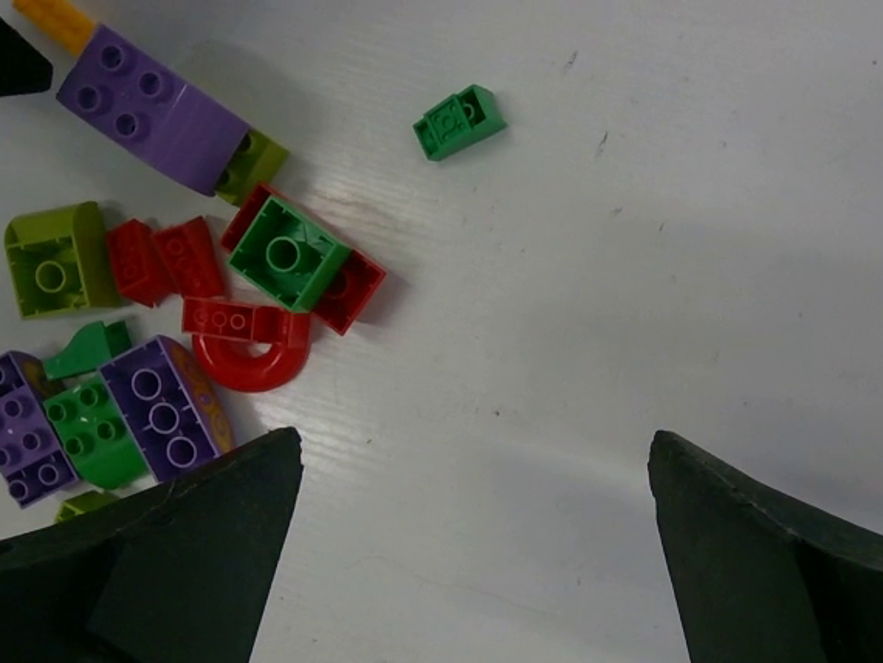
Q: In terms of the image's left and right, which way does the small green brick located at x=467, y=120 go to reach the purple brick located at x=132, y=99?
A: left
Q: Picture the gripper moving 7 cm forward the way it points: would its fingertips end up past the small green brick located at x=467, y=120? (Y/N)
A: N
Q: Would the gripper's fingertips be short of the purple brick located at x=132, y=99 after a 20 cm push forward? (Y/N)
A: N
